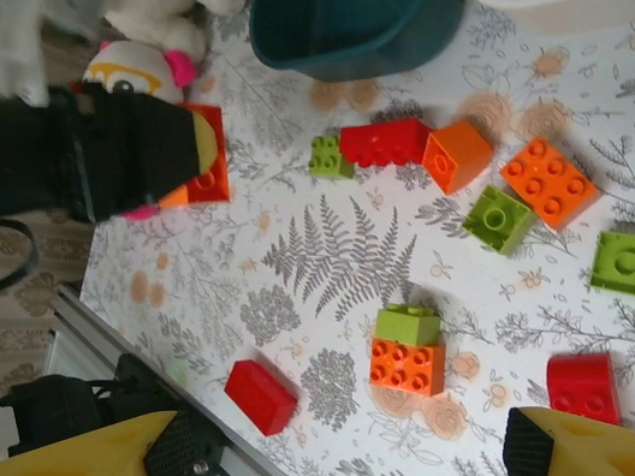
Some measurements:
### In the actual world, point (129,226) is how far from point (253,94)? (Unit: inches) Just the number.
9.8

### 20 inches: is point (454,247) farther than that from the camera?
No.

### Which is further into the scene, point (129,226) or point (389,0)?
point (129,226)

